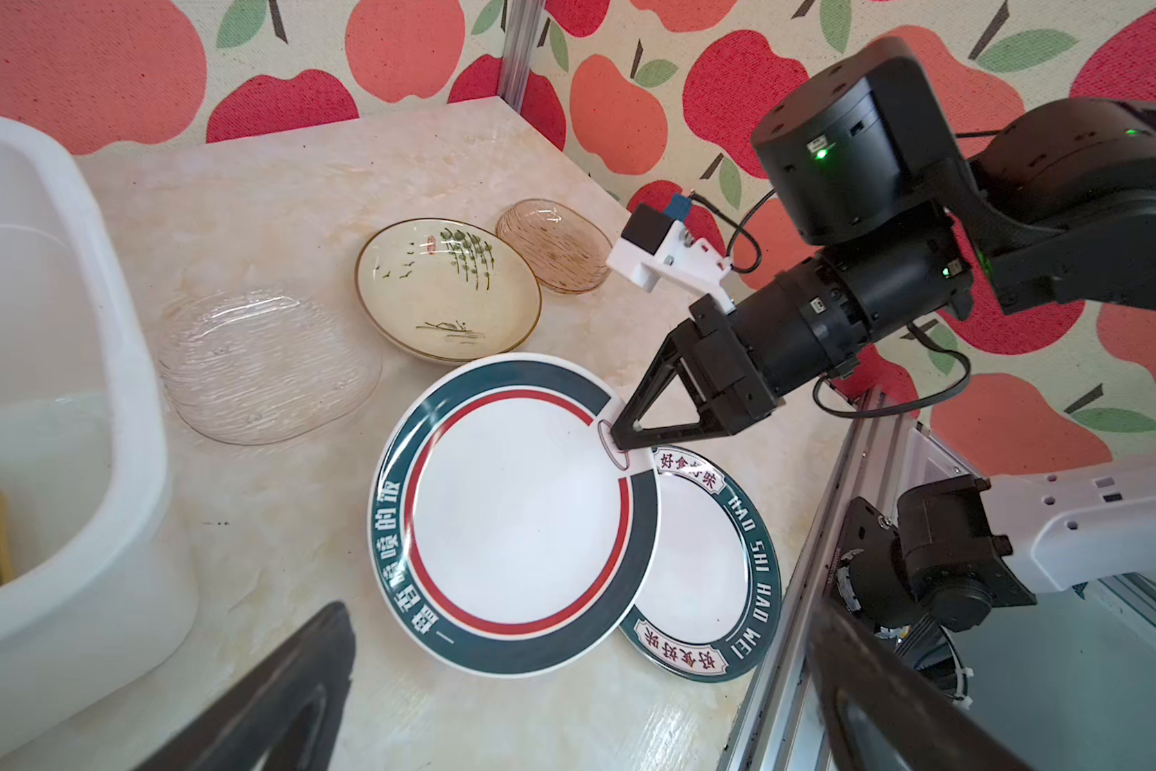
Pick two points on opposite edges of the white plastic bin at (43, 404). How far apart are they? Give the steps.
True span ≈ 25.5 cm
Edge pixels: (61, 147), (61, 720)
Span in pixels = 720 − 147 = 573 px
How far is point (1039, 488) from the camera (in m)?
0.327
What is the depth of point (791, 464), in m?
0.520
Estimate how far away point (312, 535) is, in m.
0.320
